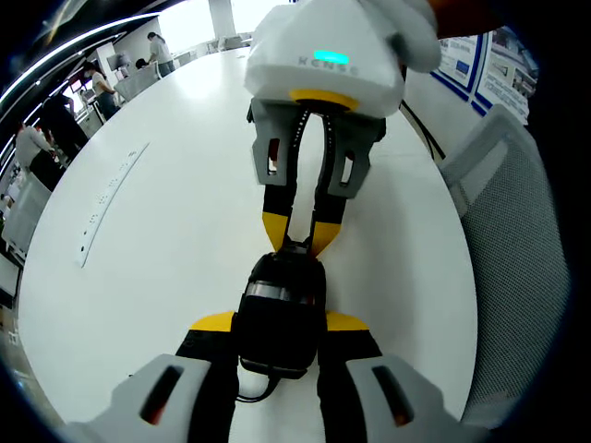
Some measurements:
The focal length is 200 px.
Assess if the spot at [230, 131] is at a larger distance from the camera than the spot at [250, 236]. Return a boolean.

true

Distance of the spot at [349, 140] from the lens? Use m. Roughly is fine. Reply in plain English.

Maybe 0.12 meters.

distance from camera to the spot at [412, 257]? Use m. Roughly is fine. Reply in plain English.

Close to 0.18 meters.

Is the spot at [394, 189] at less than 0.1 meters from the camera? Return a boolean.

false

